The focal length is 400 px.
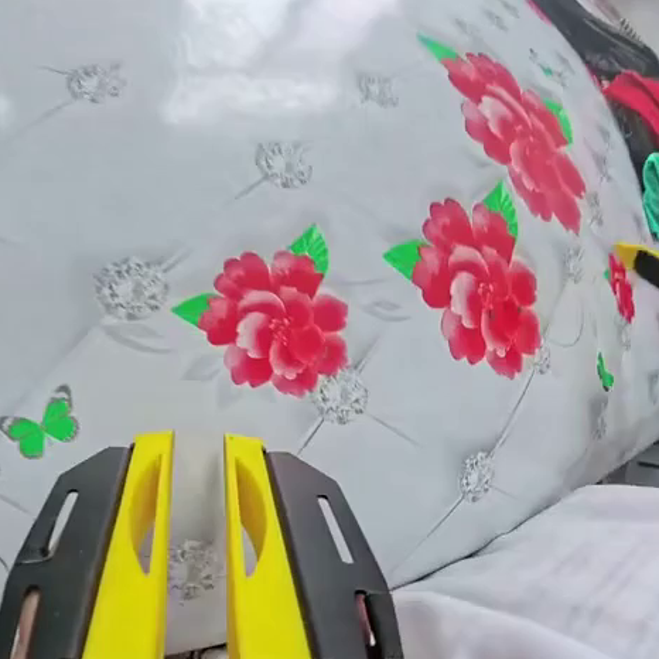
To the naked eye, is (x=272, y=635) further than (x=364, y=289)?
No

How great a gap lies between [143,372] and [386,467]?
0.434 ft

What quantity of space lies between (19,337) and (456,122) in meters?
0.313

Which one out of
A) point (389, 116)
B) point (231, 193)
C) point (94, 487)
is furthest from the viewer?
point (389, 116)

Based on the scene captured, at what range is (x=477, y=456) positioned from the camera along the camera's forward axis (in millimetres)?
236

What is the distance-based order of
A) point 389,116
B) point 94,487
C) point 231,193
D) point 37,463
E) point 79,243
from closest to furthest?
point 94,487 < point 37,463 < point 79,243 < point 231,193 < point 389,116

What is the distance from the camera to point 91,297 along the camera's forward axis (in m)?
0.153

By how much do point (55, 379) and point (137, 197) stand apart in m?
0.094

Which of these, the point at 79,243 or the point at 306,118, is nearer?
the point at 79,243

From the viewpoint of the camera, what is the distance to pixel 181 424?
15.9cm

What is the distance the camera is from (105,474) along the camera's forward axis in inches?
3.22

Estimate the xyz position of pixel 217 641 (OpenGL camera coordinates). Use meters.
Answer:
(-0.046, -0.148, -0.145)

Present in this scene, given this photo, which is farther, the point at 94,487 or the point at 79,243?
the point at 79,243

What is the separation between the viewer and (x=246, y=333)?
18.3 cm

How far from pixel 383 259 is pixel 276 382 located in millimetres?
95

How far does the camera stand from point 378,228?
231mm

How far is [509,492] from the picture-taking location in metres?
0.250

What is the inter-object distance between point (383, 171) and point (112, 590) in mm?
248

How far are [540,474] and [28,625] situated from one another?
31.6 cm

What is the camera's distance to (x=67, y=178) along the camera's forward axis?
0.517 feet

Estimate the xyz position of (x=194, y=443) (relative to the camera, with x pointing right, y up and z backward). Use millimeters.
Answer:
(-58, -48, -160)

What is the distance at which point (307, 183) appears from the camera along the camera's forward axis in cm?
21.6

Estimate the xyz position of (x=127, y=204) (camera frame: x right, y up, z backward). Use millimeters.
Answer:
(-89, 63, -169)
